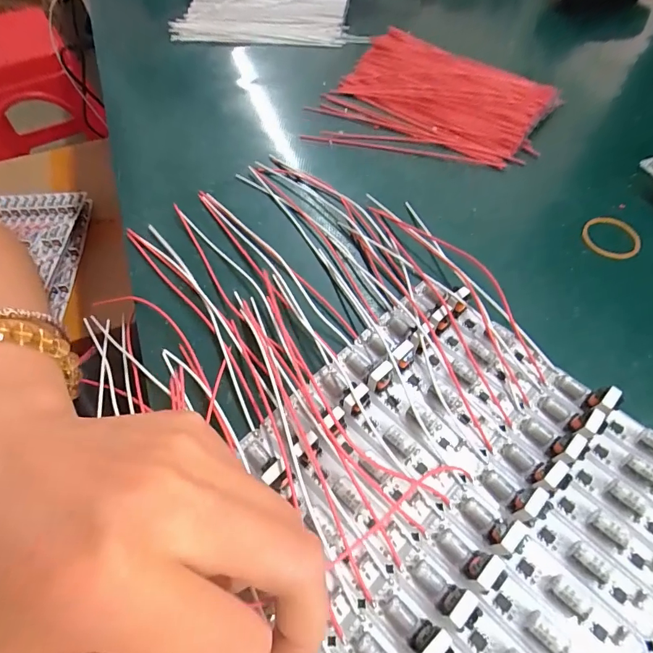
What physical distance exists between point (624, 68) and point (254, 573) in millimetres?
531

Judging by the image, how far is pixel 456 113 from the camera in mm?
283

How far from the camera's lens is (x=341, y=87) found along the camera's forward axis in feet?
1.026

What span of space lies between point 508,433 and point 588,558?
0.162 feet

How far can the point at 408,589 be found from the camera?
14.9 centimetres

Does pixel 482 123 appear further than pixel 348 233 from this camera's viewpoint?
Yes

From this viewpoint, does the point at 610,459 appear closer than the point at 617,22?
Yes

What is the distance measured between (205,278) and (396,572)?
166 mm

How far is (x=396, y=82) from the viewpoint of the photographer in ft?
0.996

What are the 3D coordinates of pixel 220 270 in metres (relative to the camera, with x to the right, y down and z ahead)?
(-0.060, -0.031, 0.231)

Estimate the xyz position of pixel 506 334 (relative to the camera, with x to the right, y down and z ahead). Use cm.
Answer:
(8.5, 0.4, 19.7)

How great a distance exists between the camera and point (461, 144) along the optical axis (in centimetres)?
27.8

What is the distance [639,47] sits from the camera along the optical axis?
39.2 cm

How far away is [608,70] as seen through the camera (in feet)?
1.332

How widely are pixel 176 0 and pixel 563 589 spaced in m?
0.829

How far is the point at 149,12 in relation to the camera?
2.382 feet

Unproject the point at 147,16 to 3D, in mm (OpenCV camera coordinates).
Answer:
(-323, -557, 740)

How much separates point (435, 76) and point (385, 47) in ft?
0.153

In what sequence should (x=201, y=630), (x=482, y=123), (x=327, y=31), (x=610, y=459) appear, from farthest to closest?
1. (x=327, y=31)
2. (x=482, y=123)
3. (x=610, y=459)
4. (x=201, y=630)

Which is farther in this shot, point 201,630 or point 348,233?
point 348,233

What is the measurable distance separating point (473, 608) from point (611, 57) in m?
0.490

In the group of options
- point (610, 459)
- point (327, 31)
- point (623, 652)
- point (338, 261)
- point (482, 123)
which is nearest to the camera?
point (623, 652)

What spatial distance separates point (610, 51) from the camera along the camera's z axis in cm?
39.4
